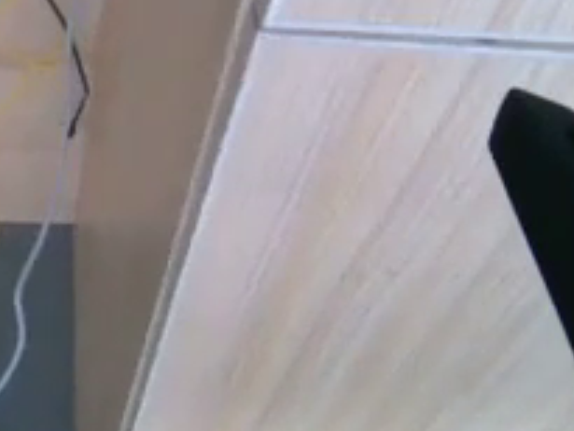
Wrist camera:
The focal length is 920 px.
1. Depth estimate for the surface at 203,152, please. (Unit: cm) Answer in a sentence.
The surface at 203,152 has a depth from the camera of 45.0 centimeters.
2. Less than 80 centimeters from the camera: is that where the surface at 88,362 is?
no
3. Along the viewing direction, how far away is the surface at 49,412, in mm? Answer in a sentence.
The surface at 49,412 has a depth from the camera of 1083 millimeters.
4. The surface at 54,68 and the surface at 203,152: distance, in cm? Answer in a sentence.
The surface at 54,68 and the surface at 203,152 sit about 60.2 centimeters from each other.
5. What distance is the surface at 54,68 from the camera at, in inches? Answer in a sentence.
Measured from the camera, the surface at 54,68 is 39.3 inches away.
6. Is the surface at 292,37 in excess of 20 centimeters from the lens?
yes
